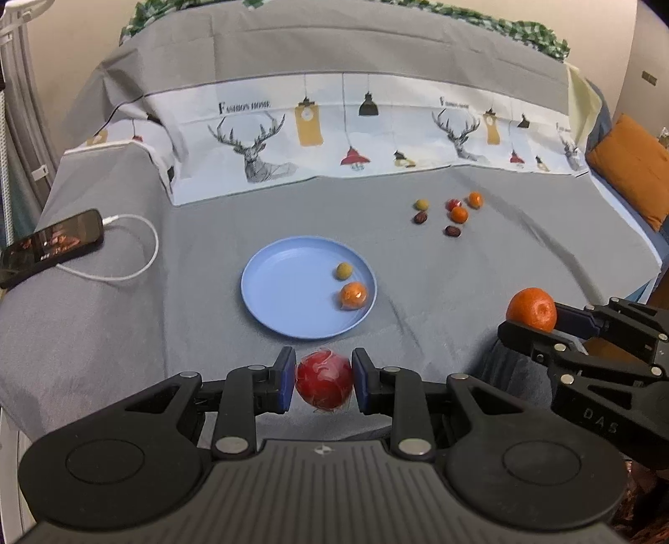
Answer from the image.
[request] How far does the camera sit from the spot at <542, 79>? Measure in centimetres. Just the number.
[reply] 77.3
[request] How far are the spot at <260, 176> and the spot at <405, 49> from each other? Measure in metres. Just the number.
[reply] 0.540
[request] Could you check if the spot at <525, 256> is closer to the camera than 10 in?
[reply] no
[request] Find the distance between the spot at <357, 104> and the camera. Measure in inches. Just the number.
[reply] 28.2
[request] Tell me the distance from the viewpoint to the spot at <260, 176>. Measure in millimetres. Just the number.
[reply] 674
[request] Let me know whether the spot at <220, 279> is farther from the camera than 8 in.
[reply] yes
